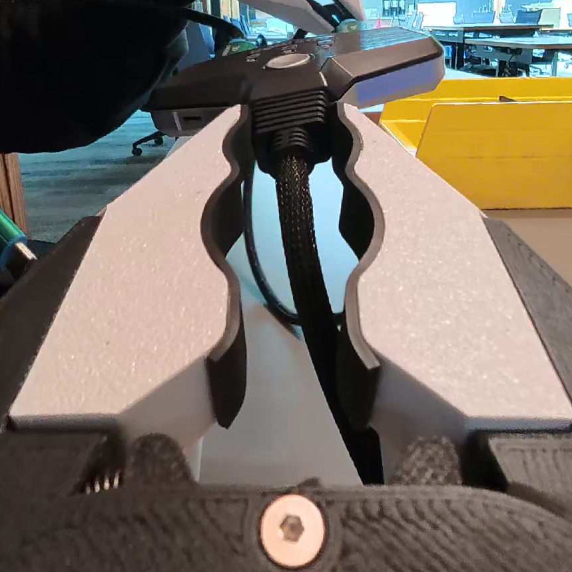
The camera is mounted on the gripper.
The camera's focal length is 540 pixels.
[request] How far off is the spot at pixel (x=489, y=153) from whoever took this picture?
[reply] 18.0 inches
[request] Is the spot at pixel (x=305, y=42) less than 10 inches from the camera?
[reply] yes
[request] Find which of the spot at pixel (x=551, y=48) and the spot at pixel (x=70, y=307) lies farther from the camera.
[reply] the spot at pixel (x=551, y=48)
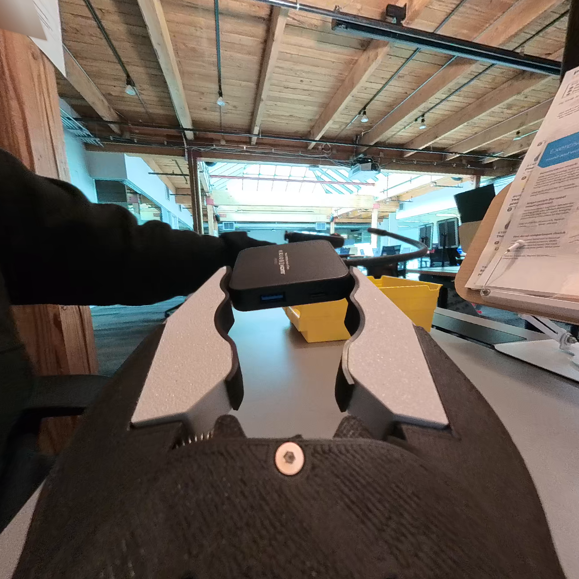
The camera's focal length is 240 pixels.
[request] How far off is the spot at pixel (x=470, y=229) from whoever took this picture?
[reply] 71.2 inches
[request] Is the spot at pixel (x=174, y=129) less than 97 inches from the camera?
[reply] no
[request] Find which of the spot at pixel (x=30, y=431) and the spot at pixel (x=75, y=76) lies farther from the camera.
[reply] the spot at pixel (x=75, y=76)
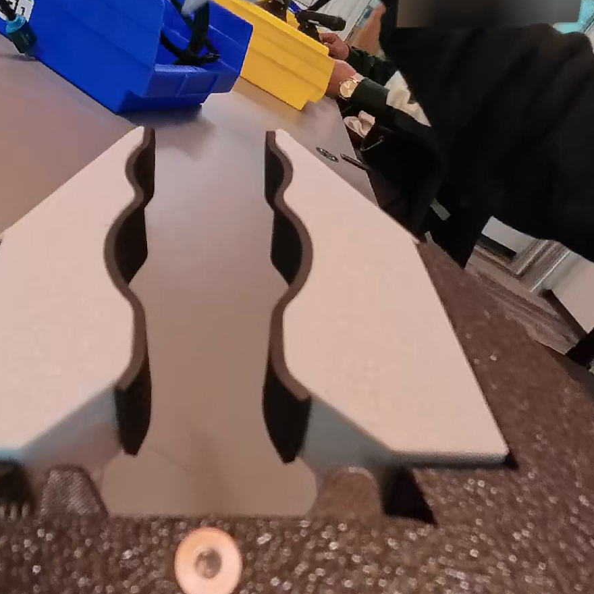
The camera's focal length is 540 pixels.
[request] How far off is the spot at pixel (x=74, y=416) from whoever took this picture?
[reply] 2.7 inches
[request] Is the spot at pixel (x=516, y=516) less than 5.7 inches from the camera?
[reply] yes
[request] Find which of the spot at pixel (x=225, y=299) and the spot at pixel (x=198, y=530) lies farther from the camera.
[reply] the spot at pixel (x=225, y=299)
